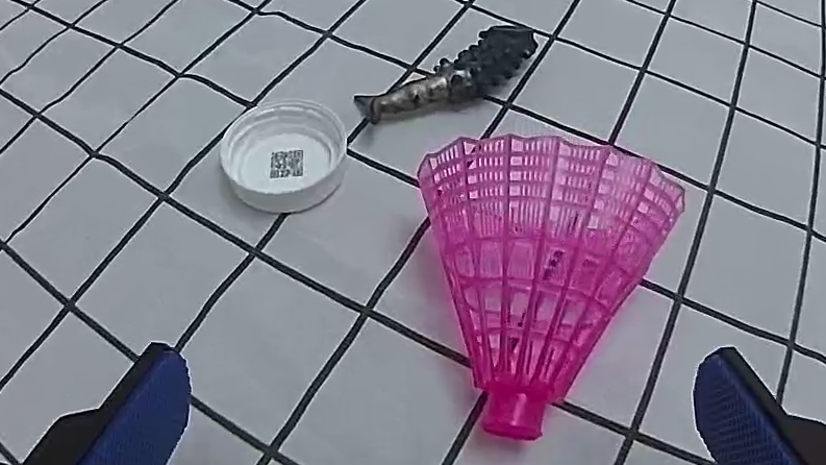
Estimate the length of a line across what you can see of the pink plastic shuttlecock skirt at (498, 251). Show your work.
Actual span ≈ 5.7 cm
Edge pixels: (421, 200), (609, 324)
Apparent span = √((609 - 421)² + (324 - 200)²) = 225 px
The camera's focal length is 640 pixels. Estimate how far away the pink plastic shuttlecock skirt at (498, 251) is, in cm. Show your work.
Depth = focal length × actual span / apparent span = 640 × 5.7 / 225 = 16.2 cm
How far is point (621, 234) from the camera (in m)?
0.146
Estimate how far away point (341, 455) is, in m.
0.144
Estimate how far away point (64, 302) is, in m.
0.164
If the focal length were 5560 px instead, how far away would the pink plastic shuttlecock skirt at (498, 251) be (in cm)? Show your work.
Depth = focal length × actual span / apparent span = 5560 × 5.7 / 225 = 140.9 cm
